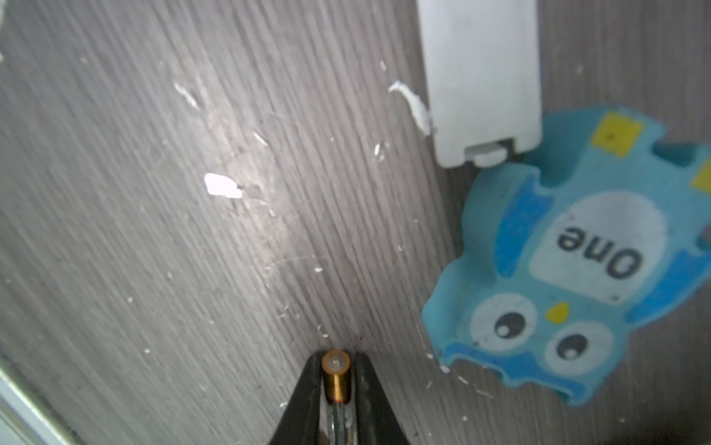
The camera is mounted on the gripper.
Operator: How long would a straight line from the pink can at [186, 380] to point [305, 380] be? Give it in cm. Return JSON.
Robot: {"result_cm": null}
Operator: I want to know how far point [347, 410] is from the camera. Give it in cm. Return JSON.
Robot: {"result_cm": 8.9}
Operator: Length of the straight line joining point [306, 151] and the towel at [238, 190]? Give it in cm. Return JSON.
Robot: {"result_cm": null}
Operator: Point to the blue owl block, then give the depth in cm. Return JSON.
Robot: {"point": [569, 293], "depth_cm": 6.3}
